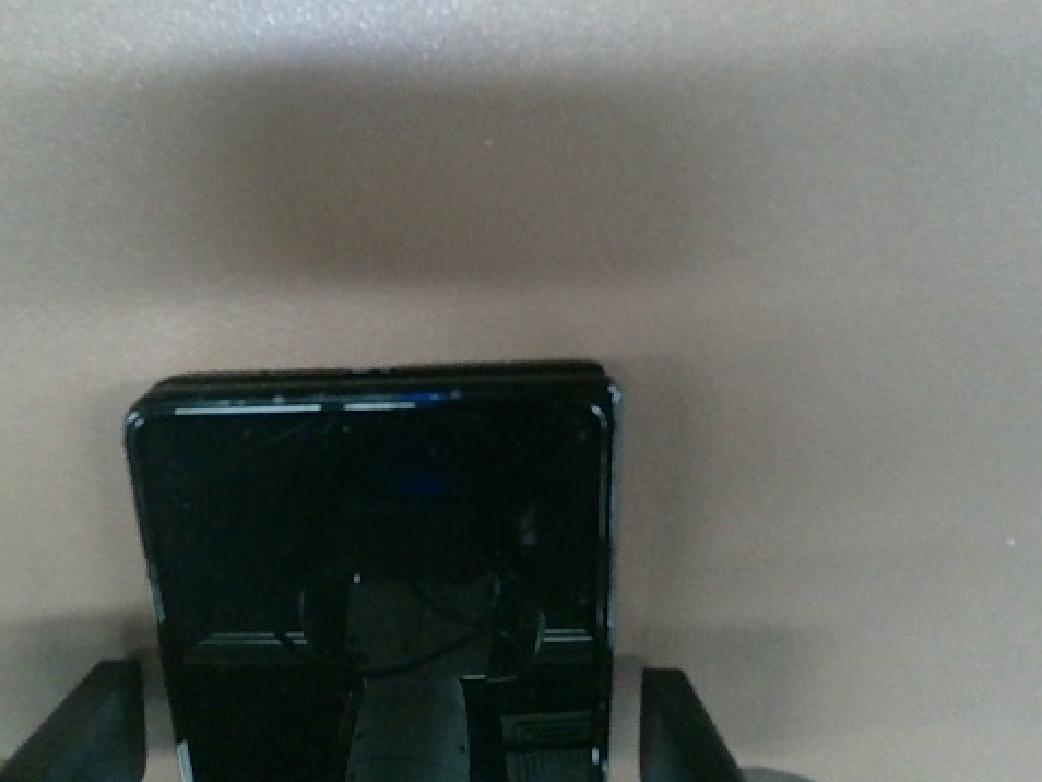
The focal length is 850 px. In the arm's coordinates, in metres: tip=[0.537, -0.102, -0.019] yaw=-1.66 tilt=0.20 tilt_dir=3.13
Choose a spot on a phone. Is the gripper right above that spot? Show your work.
Phone: pixel (379, 544)
Going straight down, the gripper lands at: (399, 686)
Offset right in the image: about -0.001 m
Offset up in the image: about 0.044 m
Image right, in the arm's axes = (cos(yaw), sin(yaw)) = (cos(-1.66), sin(-1.66)) = (-0.089, -0.996)
Image up, in the arm's axes = (-sin(yaw), cos(yaw)) = (0.996, -0.089)
Move = offset right * image right + offset up * image up = -0.001 * (-0.089, -0.996) + 0.044 * (0.996, -0.089) = (0.044, -0.003) m
Target = tip + move = (0.537, -0.102) + (0.044, -0.003) = (0.581, -0.105) m
Length of the move = sqrt(0.044^2 + (-0.003)^2) = 0.044 m
Lined up (within 0.02 m)? 0.044 >= 0.02, so no
